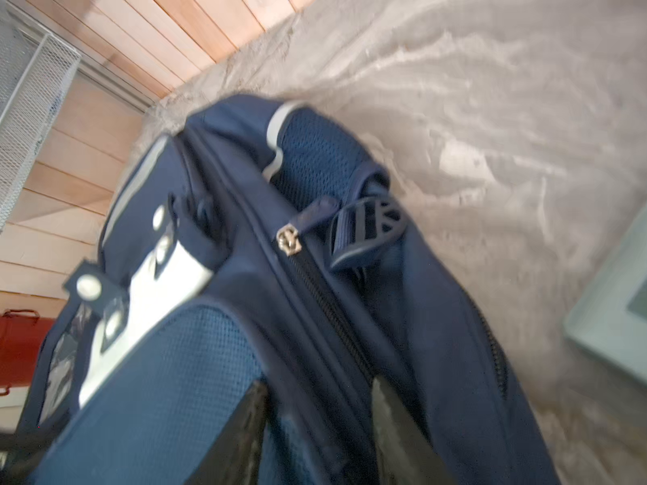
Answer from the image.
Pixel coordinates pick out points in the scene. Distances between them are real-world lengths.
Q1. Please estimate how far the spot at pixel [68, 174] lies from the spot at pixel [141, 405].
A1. Roughly 67.6 cm.

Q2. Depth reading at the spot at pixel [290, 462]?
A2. Roughly 7.5 cm.

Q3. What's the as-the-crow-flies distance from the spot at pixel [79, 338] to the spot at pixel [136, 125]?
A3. Roughly 62.9 cm.

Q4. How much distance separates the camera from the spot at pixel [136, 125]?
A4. Roughly 64.6 cm.

